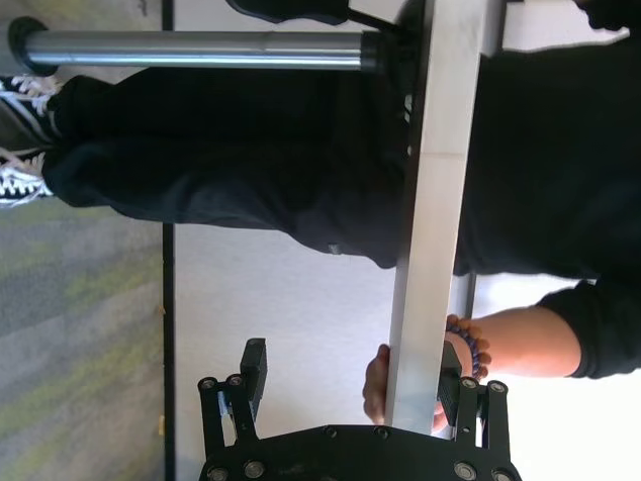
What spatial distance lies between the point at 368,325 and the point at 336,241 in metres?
0.700

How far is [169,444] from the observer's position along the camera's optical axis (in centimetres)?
144.5

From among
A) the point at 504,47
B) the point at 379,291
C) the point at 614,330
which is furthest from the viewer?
the point at 379,291

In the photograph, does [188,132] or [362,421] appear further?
[362,421]

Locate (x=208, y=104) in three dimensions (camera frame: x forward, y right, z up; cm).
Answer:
(67.6, -19.0, 23.1)

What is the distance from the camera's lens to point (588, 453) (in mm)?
1156

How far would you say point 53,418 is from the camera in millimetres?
960

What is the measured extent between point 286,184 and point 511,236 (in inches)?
13.07

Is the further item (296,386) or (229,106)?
(296,386)

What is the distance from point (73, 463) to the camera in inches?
40.72

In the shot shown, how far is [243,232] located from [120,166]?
0.627 meters

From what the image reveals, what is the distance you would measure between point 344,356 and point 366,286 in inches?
9.69

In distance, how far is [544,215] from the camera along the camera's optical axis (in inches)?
20.61

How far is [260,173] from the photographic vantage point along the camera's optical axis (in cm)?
61.3

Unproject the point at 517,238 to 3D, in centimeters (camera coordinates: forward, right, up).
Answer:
(55.7, 27.6, 0.2)

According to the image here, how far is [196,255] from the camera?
1.353 meters

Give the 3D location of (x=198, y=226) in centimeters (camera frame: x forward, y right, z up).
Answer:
(134.0, -40.9, 4.6)

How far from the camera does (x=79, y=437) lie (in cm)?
104.6

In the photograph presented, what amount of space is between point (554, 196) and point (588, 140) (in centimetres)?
7.5

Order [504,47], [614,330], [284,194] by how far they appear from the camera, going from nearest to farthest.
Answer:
[614,330] < [284,194] < [504,47]

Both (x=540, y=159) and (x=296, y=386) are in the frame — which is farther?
(x=296, y=386)

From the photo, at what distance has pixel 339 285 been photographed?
1.258 m

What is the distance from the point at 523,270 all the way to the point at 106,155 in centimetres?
72.6
